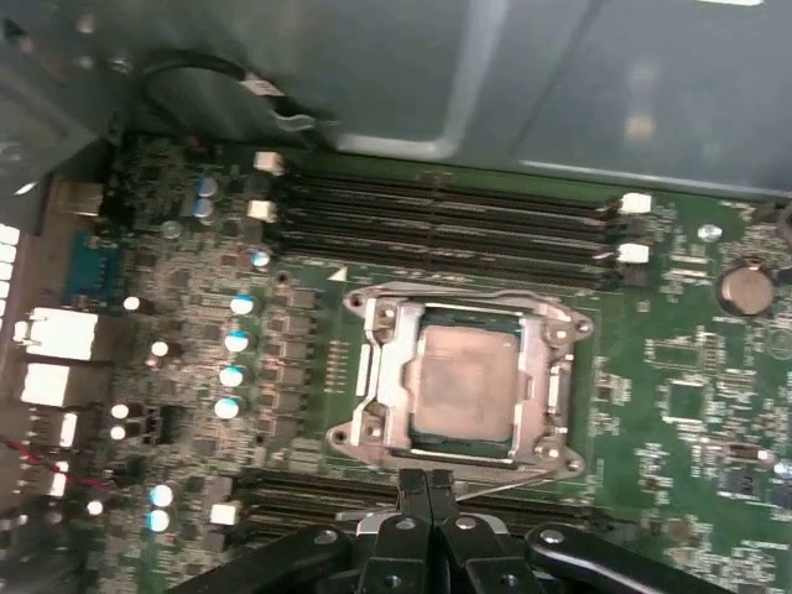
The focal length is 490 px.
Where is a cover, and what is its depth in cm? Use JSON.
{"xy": [535, 371], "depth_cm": 19.4}
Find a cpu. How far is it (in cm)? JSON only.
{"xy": [463, 381], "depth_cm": 19.3}
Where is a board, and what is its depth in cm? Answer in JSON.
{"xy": [693, 410], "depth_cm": 20.0}
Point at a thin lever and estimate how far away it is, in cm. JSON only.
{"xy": [500, 485], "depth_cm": 19.4}
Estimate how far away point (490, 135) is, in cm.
18.5
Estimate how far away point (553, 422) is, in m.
0.19
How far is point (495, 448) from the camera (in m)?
0.19
